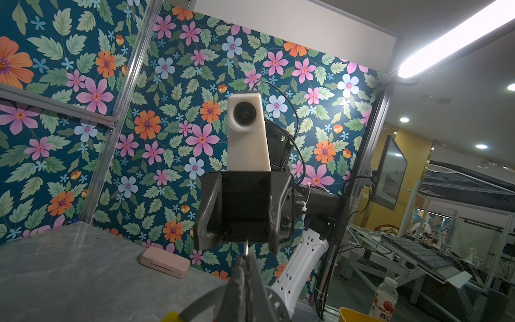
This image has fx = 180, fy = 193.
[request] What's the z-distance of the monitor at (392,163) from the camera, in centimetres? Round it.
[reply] Close to 64 cm.
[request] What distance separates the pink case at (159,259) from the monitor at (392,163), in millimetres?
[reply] Looks like 880 mm.
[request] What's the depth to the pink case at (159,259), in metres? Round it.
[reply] 0.63 m, roughly.
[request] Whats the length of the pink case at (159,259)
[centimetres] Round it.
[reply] close to 16 cm
